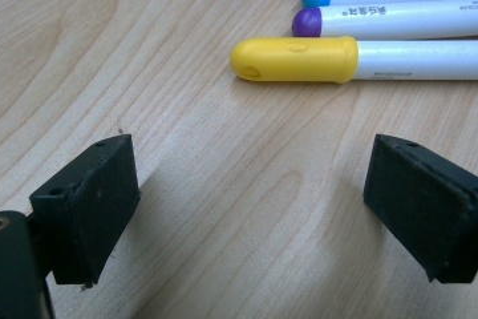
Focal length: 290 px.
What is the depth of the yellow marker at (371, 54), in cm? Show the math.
Physical span ≈ 1.4 cm
Edge pixels: (371, 41), (371, 79)
Apparent span = 79 - 41 = 38 px
Distance from the camera = focal length * physical span / apparent span = 290 * 1.4 / 38 = 10.7 cm
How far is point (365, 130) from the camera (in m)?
0.110
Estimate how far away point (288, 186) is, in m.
0.101
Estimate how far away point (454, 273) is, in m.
0.062
